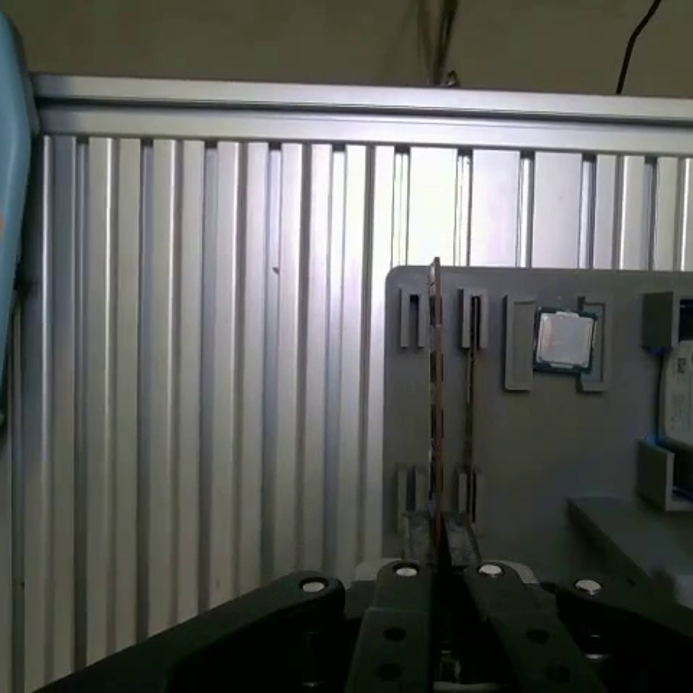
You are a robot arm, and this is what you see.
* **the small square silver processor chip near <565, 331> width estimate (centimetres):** 3
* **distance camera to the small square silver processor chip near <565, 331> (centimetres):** 34
